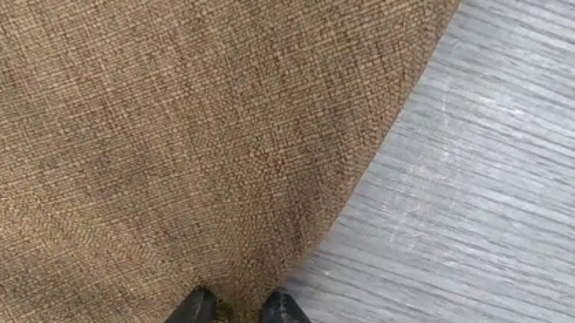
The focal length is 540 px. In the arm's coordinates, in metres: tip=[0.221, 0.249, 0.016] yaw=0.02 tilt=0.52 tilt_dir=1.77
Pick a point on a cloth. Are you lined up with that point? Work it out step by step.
Cloth: pixel (87, 117)
Where the gripper would land: (241, 306)
Offset right in the picture ≈ -0.036 m
Offset up in the picture ≈ 0.052 m
Picture right, in the arm's axes = (cos(yaw), sin(yaw)) = (cos(0.02), sin(0.02)) = (1.000, 0.020)
Picture up, in the arm's axes = (-sin(yaw), cos(yaw)) = (-0.020, 1.000)
Move = offset right × picture right + offset up × picture up = -0.036 × (1.000, 0.020) + 0.052 × (-0.020, 1.000) = (-0.037, 0.051) m
Goal = tip + move = (0.221, 0.249) + (-0.037, 0.051) = (0.184, 0.300) m
Distance to move = √((-0.037)² + 0.051²) = 0.063 m
Lined up (within 0.02 m)? 0.063 ≥ 0.02, so no
